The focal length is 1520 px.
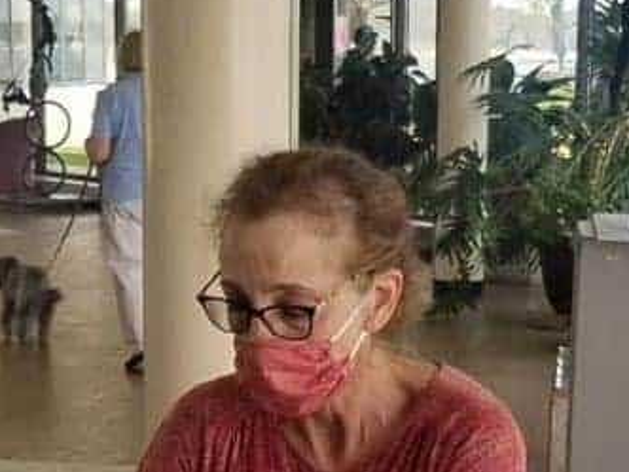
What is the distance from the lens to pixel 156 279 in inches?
150

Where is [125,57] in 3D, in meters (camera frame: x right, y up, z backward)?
(-0.84, 0.80, -6.89)

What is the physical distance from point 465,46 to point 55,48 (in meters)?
7.06

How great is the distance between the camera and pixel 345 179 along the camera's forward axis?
5.65ft

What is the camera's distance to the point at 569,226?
845 centimetres

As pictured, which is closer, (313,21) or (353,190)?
(353,190)

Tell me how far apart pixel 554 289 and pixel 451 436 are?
6905 millimetres

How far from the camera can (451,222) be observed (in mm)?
8619

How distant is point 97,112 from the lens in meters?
6.87

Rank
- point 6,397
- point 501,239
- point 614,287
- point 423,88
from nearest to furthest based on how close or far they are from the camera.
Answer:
1. point 614,287
2. point 6,397
3. point 501,239
4. point 423,88

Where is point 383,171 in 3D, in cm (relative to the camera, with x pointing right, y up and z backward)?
(8, 8, -179)

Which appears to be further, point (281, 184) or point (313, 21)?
point (313, 21)

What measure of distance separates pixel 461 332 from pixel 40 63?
308 inches

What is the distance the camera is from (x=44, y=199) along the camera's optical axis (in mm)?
14783

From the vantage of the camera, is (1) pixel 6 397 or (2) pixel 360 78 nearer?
(1) pixel 6 397

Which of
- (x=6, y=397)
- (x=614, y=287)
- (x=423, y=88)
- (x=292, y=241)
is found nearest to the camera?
(x=292, y=241)

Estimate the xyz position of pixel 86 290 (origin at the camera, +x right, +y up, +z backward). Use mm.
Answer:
(-1414, -342, -9488)

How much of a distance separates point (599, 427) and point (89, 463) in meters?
2.28

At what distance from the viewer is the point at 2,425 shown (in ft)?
19.5

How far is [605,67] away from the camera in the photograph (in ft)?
28.0

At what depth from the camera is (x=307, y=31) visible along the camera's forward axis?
38.9ft

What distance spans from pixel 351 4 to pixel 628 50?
7.87m

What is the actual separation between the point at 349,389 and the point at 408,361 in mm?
101
